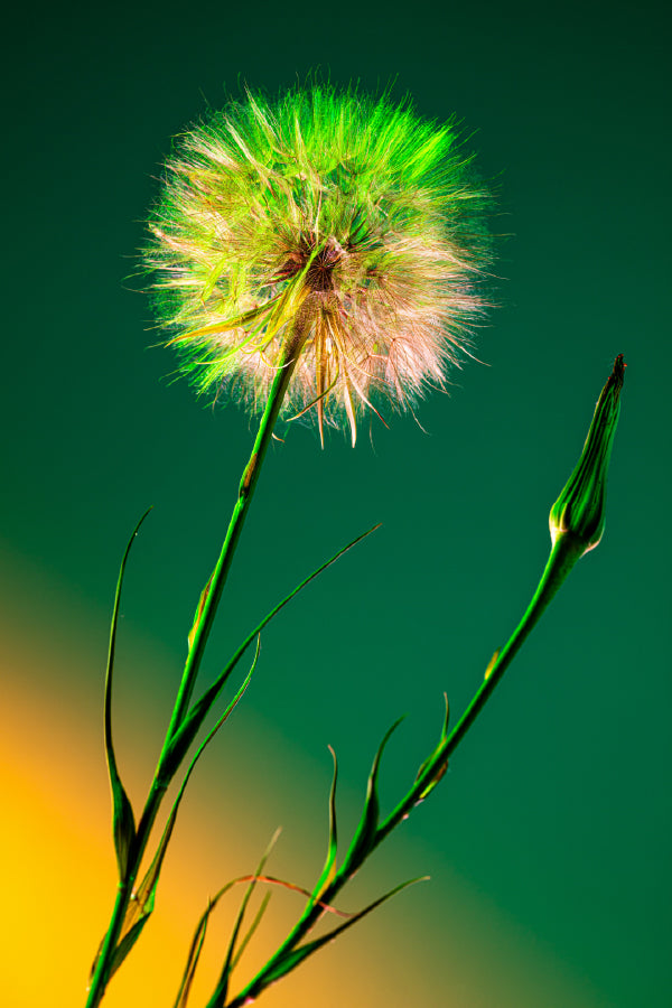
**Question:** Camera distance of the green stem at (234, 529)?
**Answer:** 23.0 cm.

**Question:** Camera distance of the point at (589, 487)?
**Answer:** 18.8 cm.

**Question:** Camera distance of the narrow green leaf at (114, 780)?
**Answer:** 20.5 cm.

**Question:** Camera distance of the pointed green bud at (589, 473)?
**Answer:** 18.8 cm.

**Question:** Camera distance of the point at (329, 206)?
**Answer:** 30.6 cm.

